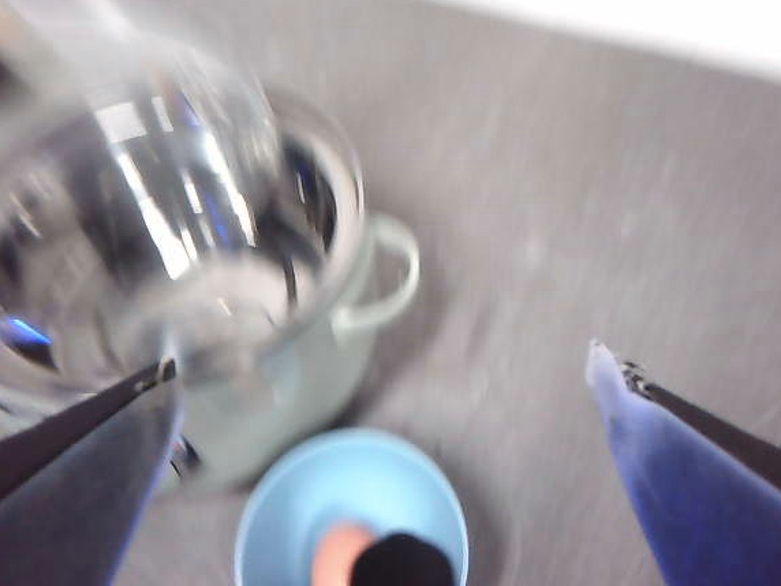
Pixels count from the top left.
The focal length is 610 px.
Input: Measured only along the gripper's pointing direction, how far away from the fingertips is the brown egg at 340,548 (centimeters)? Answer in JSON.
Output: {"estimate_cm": 13.9}
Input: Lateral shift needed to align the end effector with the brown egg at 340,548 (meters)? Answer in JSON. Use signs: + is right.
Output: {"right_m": -0.027}
